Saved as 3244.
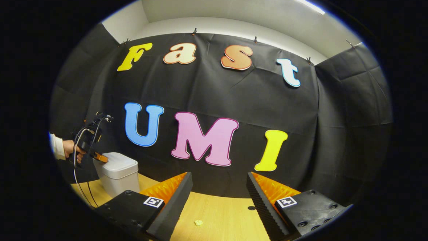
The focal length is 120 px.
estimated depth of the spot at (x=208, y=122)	62.3 cm
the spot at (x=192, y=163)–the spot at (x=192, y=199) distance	30.2 cm
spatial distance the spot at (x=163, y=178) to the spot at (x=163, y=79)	75.6 cm
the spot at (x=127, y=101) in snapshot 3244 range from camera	64.4 cm
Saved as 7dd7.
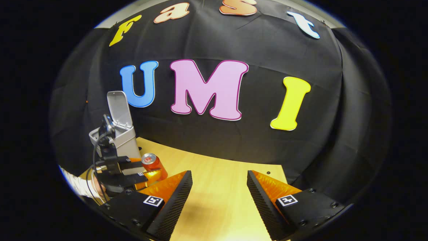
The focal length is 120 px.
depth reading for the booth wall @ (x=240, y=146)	61.0 cm
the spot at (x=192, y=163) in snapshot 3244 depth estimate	63.7 cm
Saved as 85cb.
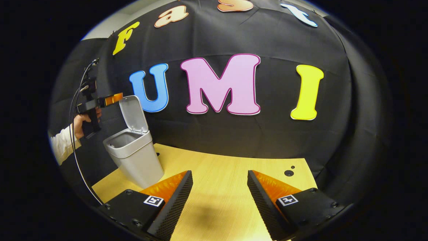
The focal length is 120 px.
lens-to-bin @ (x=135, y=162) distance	37.5 cm
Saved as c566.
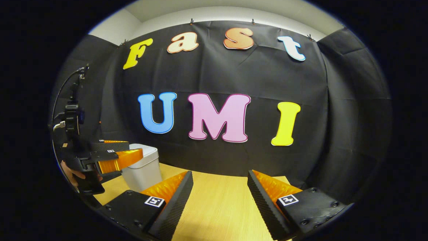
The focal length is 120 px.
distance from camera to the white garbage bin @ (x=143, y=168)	42.8 cm
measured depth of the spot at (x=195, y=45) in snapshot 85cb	42.6 cm
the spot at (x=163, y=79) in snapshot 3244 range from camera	64.5 cm
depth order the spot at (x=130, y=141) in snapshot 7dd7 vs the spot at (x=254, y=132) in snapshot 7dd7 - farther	the spot at (x=254, y=132) in snapshot 7dd7
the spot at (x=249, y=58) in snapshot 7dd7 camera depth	40.4 cm
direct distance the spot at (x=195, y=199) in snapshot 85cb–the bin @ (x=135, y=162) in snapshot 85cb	31.3 cm
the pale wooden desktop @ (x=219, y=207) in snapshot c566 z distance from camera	42.0 cm
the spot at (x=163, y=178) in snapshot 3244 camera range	66.2 cm
